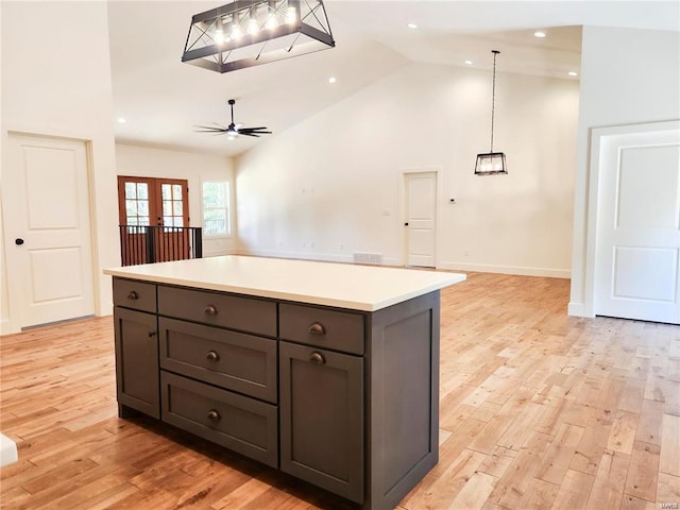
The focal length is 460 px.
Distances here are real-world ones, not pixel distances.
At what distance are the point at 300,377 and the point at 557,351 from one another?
288cm

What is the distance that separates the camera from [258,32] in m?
2.35

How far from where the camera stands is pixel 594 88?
15.8 feet

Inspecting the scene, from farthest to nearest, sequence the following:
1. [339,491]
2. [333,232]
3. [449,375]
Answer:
[333,232]
[449,375]
[339,491]

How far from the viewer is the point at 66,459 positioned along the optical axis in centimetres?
221

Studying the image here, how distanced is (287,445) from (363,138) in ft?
28.1

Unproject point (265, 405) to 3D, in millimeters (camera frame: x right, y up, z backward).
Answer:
(-316, -635, -1934)

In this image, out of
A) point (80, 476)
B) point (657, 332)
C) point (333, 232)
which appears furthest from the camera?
point (333, 232)

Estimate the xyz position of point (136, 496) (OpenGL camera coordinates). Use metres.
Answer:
(-0.84, -1.00, -1.90)

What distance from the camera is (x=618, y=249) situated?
4.88 meters

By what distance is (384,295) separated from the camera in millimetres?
1682

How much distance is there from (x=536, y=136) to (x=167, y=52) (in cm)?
592

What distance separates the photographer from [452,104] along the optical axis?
8508 millimetres

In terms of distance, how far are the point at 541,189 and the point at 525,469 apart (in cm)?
652

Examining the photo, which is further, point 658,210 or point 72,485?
point 658,210

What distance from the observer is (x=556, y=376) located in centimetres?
328

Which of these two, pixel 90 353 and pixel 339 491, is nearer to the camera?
pixel 339 491

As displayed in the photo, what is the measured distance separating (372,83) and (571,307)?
20.6 ft

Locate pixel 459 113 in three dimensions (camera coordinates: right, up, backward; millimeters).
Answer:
(2202, 2613, -8438)

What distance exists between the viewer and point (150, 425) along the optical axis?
2.57 metres

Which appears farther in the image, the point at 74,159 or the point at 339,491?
the point at 74,159

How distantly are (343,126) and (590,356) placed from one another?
297 inches

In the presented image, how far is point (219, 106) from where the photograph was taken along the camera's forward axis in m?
8.81
